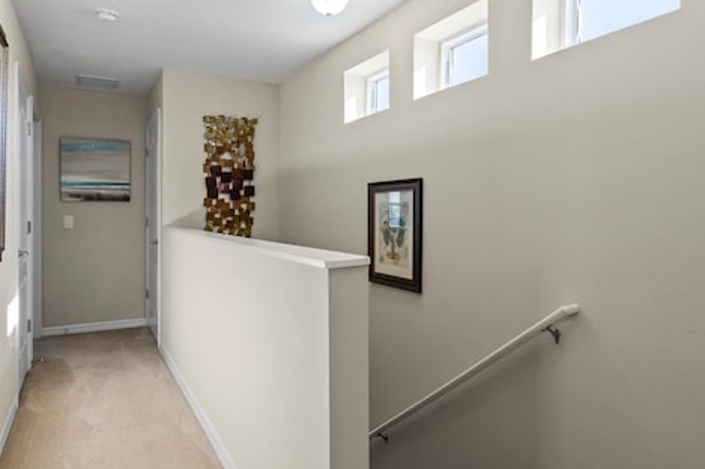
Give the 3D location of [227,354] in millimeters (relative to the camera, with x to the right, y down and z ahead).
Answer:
(-595, 566, 2436)

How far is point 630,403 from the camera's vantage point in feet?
5.93

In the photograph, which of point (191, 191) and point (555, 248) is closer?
point (555, 248)

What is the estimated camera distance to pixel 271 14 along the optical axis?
10.00 ft

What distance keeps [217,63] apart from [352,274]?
10.4ft

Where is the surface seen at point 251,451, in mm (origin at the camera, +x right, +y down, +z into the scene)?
(-420, 901, 2145)

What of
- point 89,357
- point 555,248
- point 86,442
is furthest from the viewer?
point 89,357

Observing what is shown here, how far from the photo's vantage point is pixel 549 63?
2.05 m

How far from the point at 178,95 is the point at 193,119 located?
0.23 metres

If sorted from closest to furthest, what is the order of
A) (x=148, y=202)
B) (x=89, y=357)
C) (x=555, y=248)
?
(x=555, y=248), (x=89, y=357), (x=148, y=202)

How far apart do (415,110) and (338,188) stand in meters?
1.02

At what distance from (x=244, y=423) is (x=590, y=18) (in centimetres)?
227

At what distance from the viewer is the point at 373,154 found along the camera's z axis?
326 centimetres

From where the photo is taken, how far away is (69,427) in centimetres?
290

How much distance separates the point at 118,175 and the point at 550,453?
180 inches

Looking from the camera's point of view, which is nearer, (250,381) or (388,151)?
(250,381)

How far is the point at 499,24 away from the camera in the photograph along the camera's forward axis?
2267 mm

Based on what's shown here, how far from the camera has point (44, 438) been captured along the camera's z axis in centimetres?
276

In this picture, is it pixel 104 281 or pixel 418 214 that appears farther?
pixel 104 281

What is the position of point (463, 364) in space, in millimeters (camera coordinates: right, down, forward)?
(543, 633, 2515)

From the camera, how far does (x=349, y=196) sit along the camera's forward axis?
11.7 ft

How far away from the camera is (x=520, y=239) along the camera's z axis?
7.22 feet

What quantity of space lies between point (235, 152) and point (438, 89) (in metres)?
2.19
